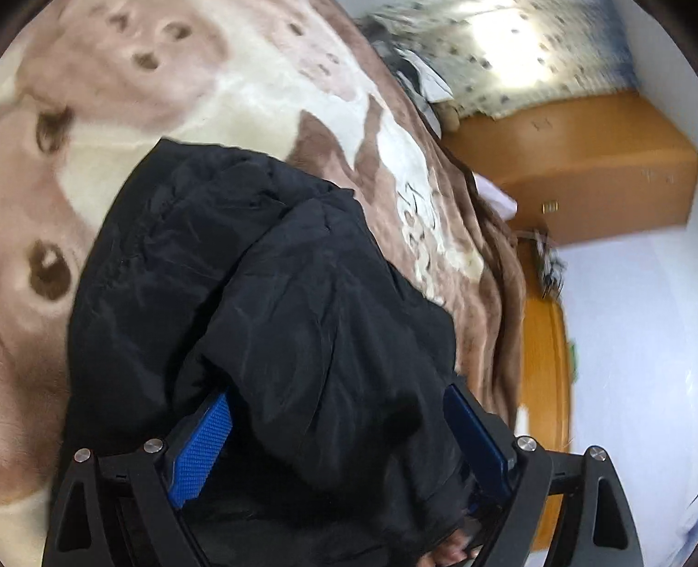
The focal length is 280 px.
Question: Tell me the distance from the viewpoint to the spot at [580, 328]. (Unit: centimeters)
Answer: 95.8

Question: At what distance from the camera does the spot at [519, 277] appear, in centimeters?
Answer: 76.1

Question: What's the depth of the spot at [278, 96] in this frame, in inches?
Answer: 11.1

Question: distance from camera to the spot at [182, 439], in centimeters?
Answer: 6.6

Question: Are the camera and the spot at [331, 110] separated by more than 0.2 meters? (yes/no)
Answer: yes

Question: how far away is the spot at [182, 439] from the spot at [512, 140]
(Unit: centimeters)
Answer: 156.5

